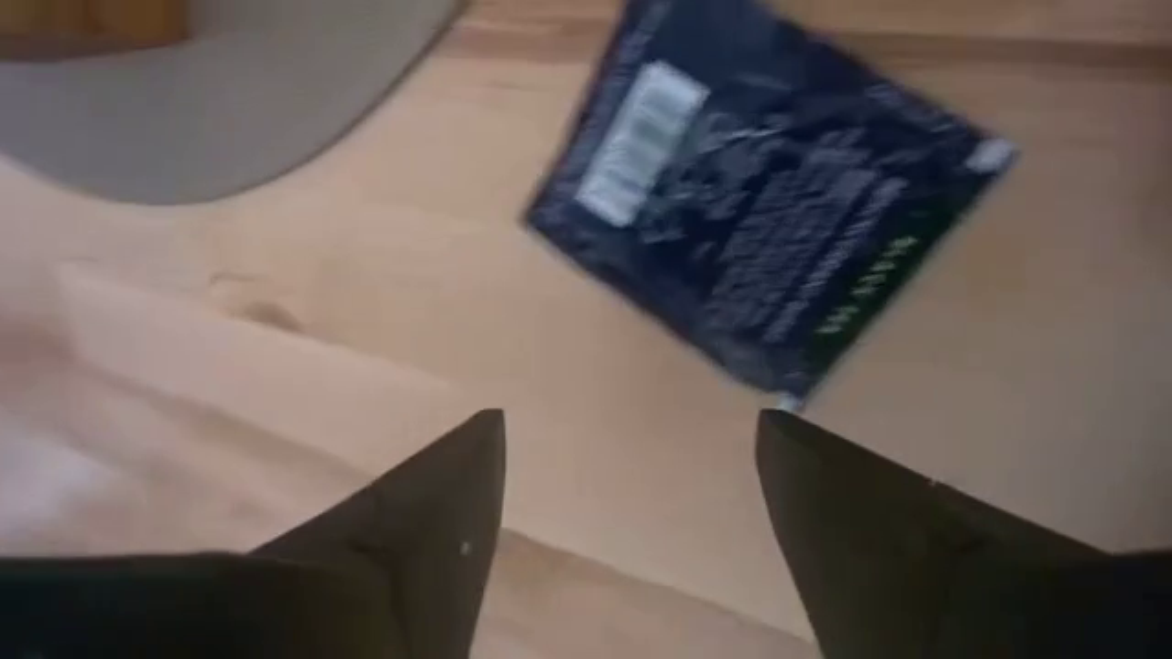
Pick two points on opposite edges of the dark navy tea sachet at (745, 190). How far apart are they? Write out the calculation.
Actual size ≈ 7.6 cm
Endpoints: (584, 98), (905, 281)
Size in pixels = √((905 - 584)² + (281 - 98)²) = 369 px
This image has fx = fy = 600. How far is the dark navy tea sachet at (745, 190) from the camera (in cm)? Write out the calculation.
Distance from the camera = focal length · actual size / size in pixels = 600 · 7.6 / 369 = 12.4 cm
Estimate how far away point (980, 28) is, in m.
0.100
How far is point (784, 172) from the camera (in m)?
0.118
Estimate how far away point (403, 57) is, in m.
0.143
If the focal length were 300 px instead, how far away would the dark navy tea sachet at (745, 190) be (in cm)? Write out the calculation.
Distance from the camera = focal length · actual size / size in pixels = 300 · 7.6 / 369 = 6.2 cm
